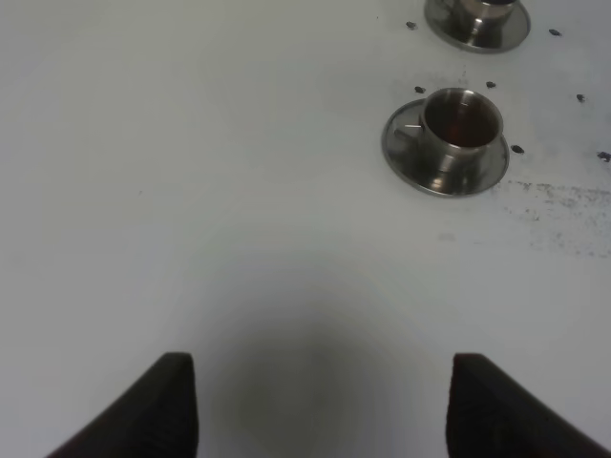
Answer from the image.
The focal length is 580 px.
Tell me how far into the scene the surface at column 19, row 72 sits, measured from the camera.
around 45.3 centimeters
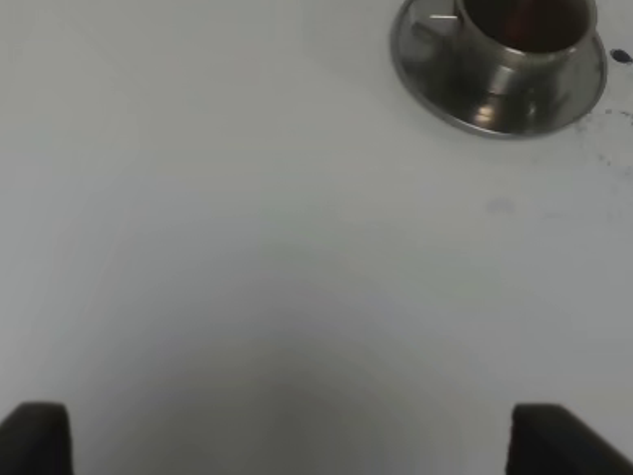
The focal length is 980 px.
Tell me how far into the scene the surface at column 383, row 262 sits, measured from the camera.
around 39.6 centimeters
